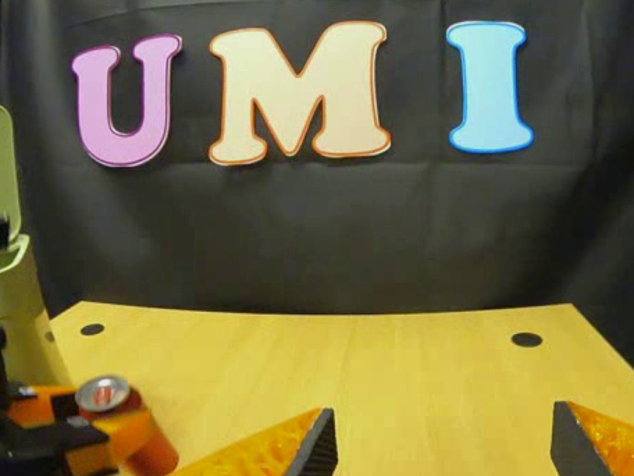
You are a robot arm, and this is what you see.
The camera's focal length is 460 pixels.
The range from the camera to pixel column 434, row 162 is 798 millimeters.
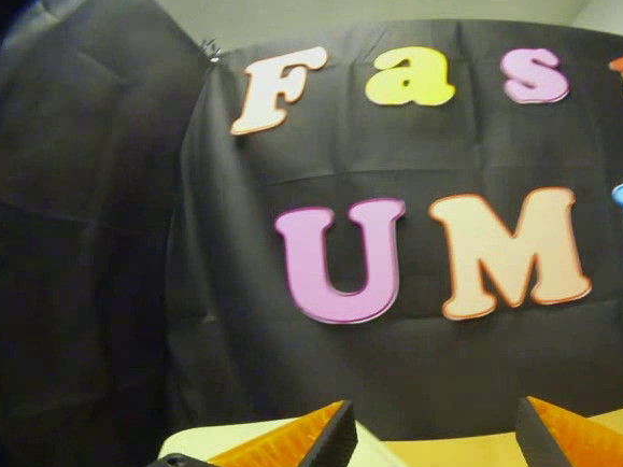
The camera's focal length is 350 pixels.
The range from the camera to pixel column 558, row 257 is 552 millimeters.
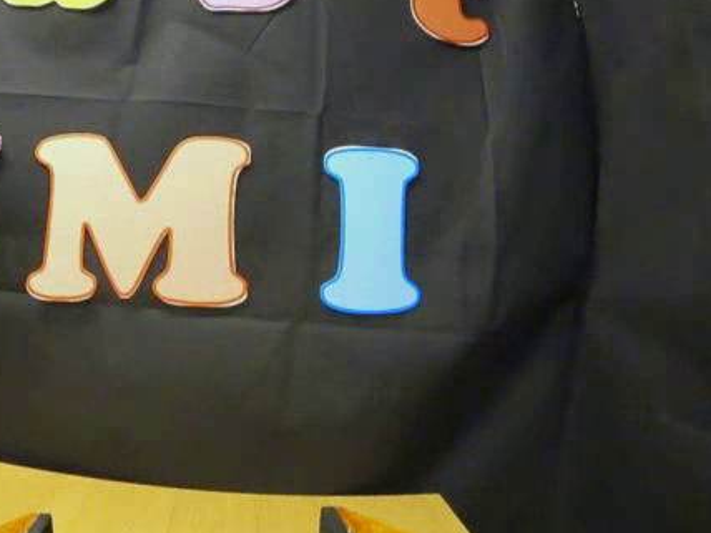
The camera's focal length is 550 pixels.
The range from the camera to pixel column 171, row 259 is 790 millimeters.
